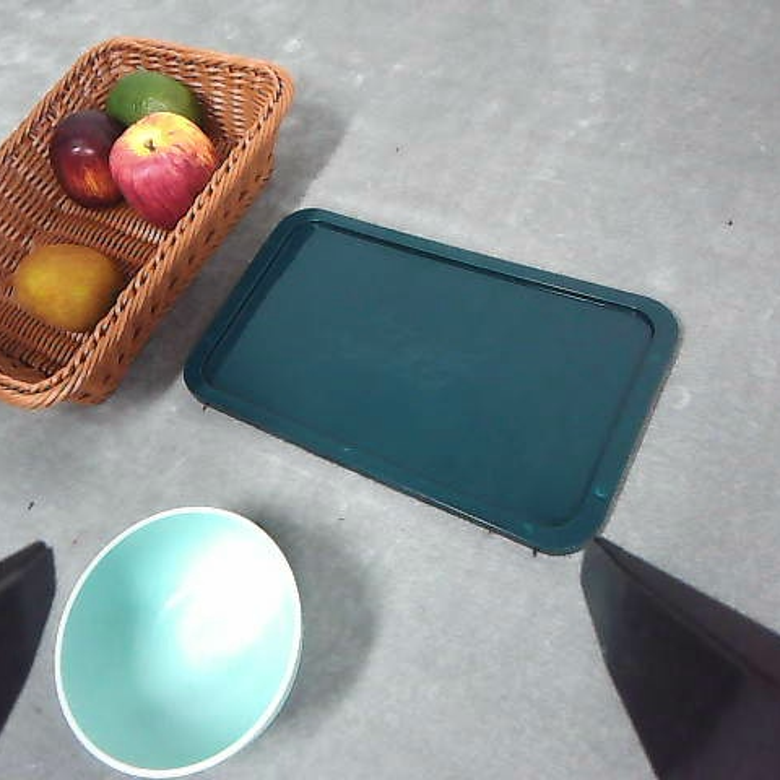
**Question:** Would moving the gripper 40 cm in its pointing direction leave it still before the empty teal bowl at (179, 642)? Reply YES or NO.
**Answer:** NO

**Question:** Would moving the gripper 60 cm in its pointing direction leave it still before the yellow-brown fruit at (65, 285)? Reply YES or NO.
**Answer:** NO

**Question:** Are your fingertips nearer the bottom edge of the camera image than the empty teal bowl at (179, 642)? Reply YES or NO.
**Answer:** NO

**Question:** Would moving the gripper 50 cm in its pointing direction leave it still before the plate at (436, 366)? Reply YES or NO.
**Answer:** NO

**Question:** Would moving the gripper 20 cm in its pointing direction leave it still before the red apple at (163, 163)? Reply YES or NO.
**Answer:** YES

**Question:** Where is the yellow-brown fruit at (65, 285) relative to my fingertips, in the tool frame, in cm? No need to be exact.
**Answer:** 17 cm left; 4 cm down; 37 cm forward

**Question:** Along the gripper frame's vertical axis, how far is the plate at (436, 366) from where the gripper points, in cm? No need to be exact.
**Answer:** 7 cm down

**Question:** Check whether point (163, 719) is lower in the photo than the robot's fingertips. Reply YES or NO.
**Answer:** YES

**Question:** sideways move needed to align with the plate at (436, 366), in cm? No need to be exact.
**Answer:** 7 cm right

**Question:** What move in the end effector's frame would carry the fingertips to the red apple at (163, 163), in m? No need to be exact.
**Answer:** 0.10 m left; 0.04 m up; 0.39 m forward

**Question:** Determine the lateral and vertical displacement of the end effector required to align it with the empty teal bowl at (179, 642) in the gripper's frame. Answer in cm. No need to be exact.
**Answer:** 8 cm left; 20 cm down

